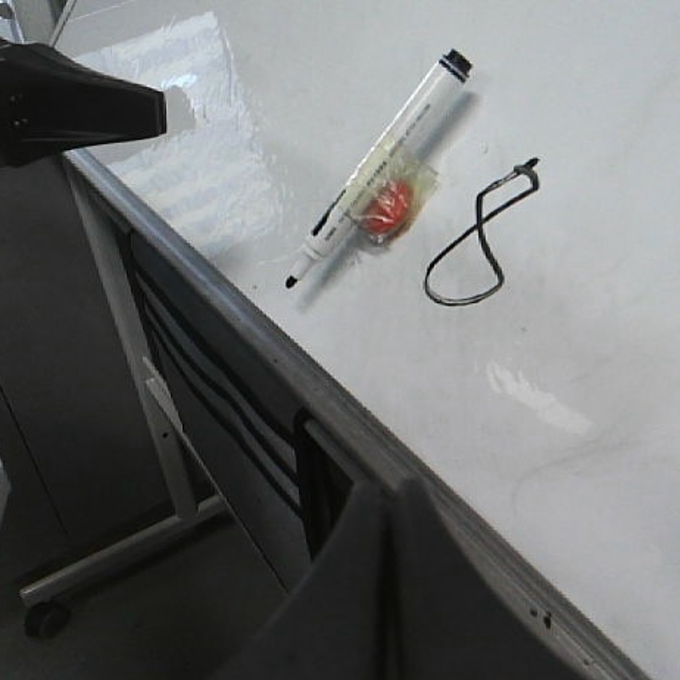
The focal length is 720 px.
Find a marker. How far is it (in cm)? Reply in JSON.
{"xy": [430, 102], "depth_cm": 35.6}
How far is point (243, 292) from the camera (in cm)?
42.5
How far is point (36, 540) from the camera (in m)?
1.25
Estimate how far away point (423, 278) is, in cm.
32.6
